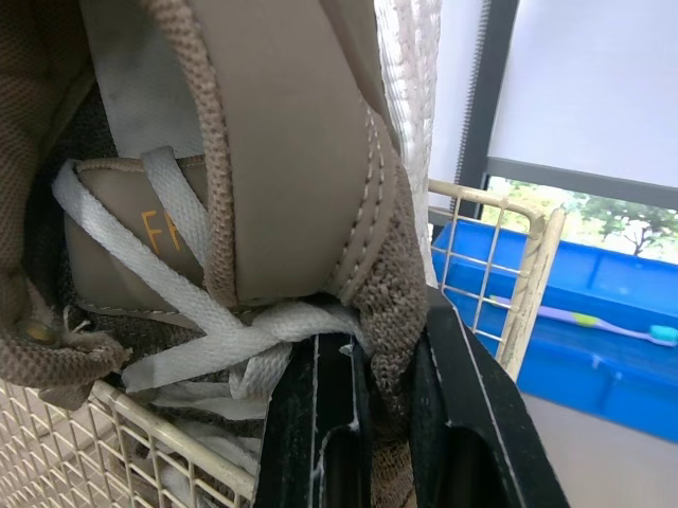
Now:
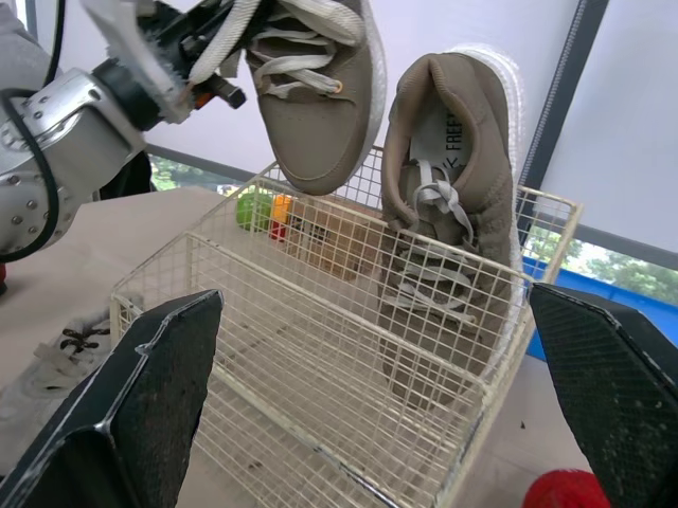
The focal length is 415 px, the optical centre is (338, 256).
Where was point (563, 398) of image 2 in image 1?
on the gripper
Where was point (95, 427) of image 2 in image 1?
on the gripper
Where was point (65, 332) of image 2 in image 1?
out of view
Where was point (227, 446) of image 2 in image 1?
out of view
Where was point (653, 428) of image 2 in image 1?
on the gripper
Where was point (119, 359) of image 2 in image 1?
on the gripper
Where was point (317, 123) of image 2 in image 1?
out of view
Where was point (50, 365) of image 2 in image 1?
out of view
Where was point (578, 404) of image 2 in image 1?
on the gripper
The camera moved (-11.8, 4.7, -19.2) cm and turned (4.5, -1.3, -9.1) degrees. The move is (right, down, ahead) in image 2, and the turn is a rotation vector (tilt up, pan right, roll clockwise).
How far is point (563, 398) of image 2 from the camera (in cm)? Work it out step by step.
In image 1: it moves with the camera, so can't triangulate
Depth ≈ 8.6 cm
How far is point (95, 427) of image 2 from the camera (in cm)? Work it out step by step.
In image 1: it moves with the camera, so can't triangulate
Depth ≈ 5.5 cm
